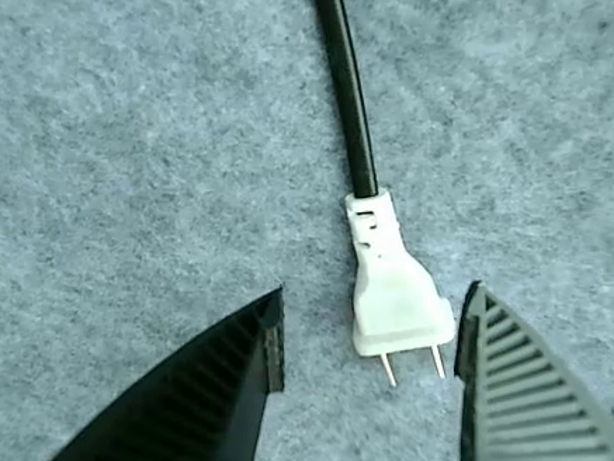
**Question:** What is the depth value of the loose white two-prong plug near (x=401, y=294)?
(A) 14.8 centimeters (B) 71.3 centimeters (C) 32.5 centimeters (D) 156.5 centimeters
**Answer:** (A)

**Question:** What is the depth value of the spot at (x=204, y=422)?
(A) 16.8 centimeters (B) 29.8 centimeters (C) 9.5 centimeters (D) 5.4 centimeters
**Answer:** (C)

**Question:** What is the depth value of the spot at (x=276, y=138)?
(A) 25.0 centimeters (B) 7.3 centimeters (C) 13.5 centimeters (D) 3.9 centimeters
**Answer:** (C)

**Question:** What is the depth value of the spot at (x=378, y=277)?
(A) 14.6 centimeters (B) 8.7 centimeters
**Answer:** (A)

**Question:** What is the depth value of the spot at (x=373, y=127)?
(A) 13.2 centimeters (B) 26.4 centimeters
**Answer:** (A)

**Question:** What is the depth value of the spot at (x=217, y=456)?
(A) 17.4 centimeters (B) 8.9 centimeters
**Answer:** (B)

